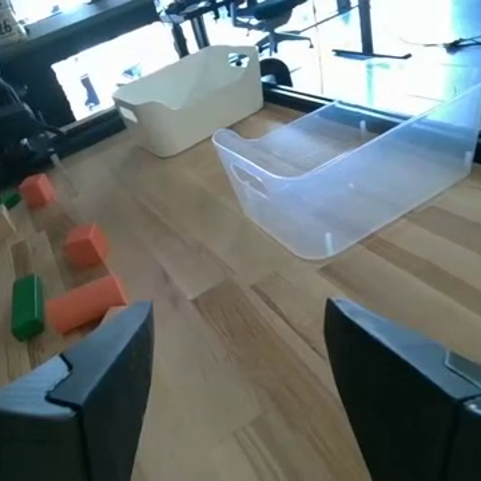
1. How far past the fingertips, in the pointing direction, is the green block near column 27, row 295?
About 9.9 inches
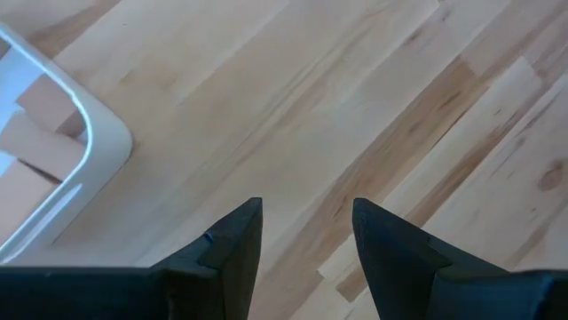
2. How far past the fingertips, in the pointing direction, is the block near column 44, row 100?
About 3.7 inches
